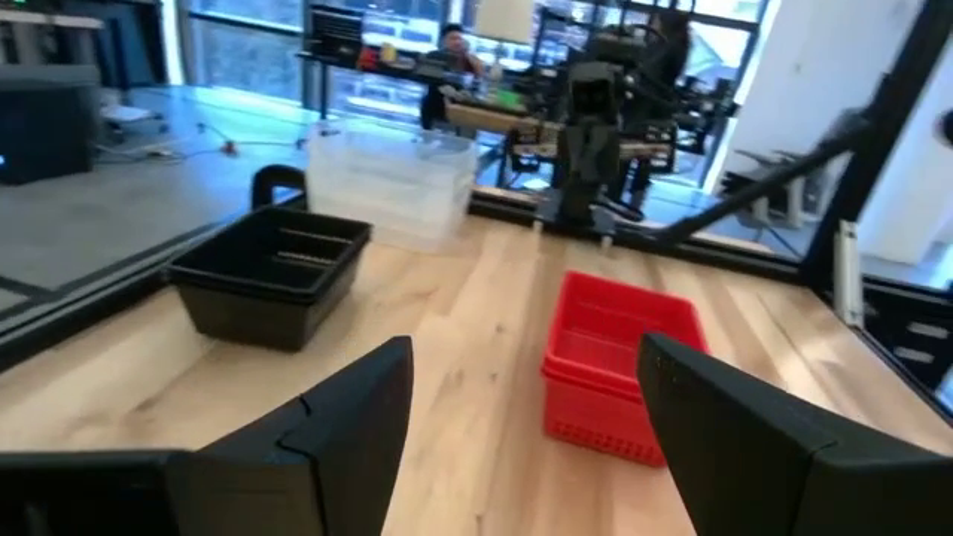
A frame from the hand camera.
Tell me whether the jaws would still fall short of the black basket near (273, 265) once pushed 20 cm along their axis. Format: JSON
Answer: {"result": true}
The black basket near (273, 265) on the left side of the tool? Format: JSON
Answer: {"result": true}
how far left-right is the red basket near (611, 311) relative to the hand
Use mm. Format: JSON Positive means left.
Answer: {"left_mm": -108}
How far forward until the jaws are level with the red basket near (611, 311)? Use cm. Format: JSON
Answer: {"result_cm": 30.8}
